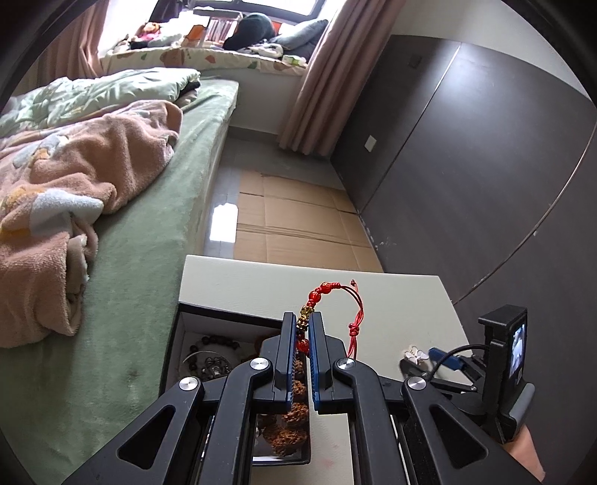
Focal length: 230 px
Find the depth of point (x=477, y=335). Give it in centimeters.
Approximately 54.8 cm

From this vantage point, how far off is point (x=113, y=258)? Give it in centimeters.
Approximately 20.3 cm

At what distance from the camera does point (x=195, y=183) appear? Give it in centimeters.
Approximately 35.7 cm

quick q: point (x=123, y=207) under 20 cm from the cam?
No

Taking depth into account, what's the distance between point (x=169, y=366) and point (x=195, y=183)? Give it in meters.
Approximately 0.322 m

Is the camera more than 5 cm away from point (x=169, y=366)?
Yes

